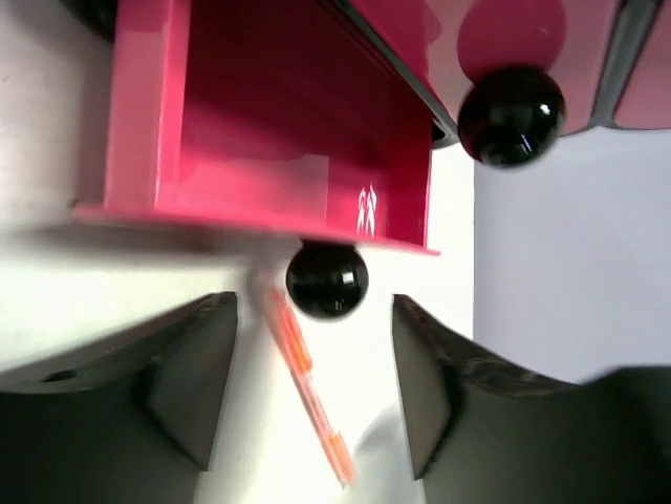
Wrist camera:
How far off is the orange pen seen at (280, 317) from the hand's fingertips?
~1.5 in

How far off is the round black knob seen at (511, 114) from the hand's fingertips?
~3.5 in

